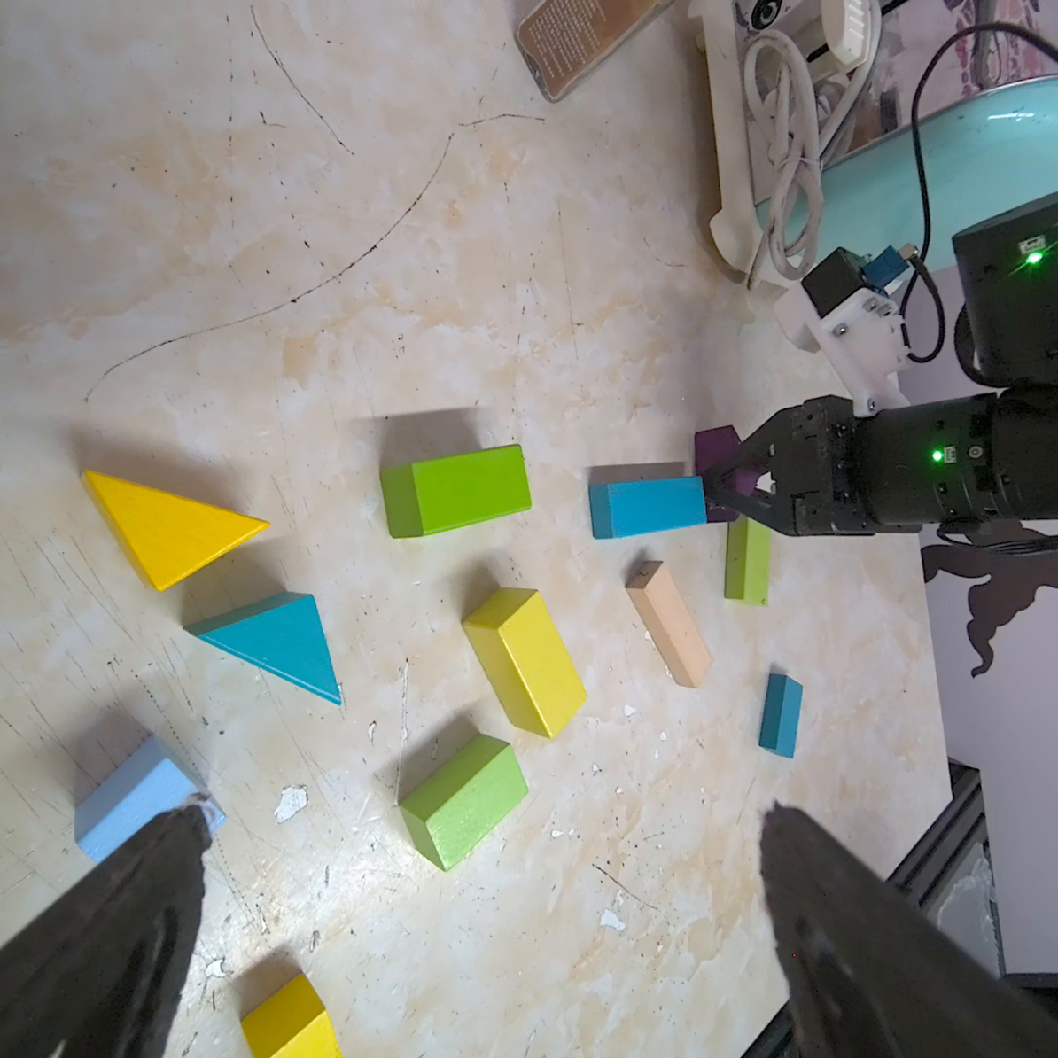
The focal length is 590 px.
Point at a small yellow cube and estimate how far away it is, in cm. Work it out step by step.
Location: (509, 629)
Edge pixels: (490, 681), (563, 644)
Size in the image = √((563 - 490)² + (681 - 644)²) = 82 px
Real size ≈ 3.9 cm
Distance from the camera = focal length × real size / size in the image = 590 × 3.9 / 82 = 28.1 cm
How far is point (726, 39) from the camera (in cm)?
40.0
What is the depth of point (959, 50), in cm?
31.8
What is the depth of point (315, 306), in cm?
25.4
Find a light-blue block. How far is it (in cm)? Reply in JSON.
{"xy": [149, 784], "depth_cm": 18.0}
